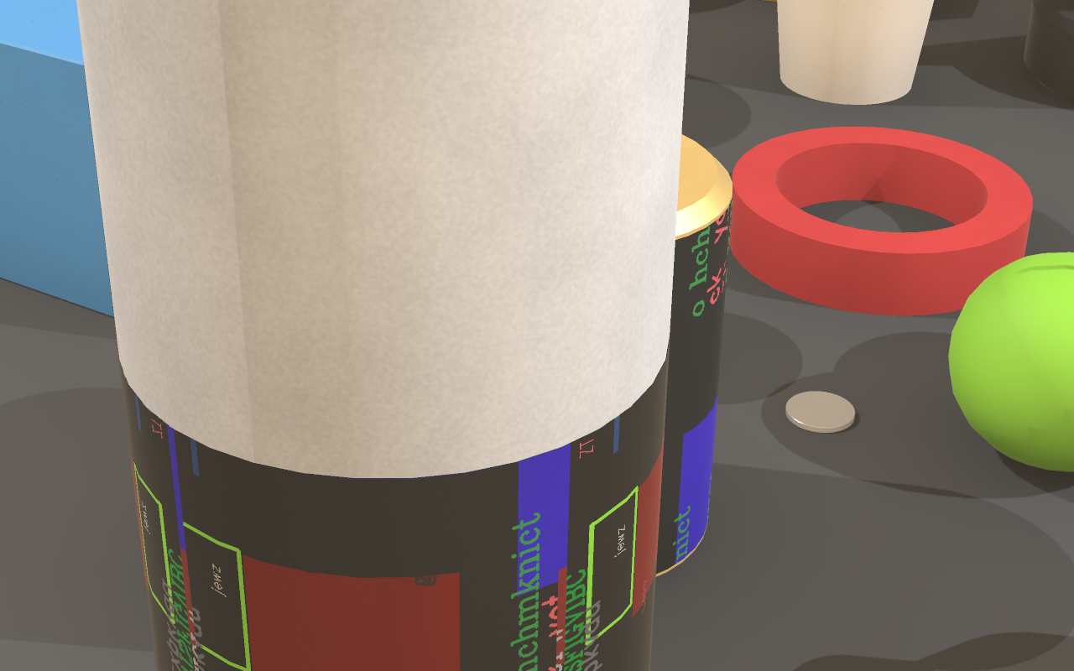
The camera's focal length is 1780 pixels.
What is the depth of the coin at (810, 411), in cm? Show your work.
Physical size ≈ 2.1 cm
Edge pixels: (785, 411), (854, 411)
Size in the image = 854 - 785 = 69 px
Distance = focal length × physical size / size in the image = 1780 × 2.1 / 69 = 54.2 cm
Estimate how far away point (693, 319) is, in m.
0.44
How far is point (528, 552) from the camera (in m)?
0.26
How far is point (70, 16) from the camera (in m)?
0.59
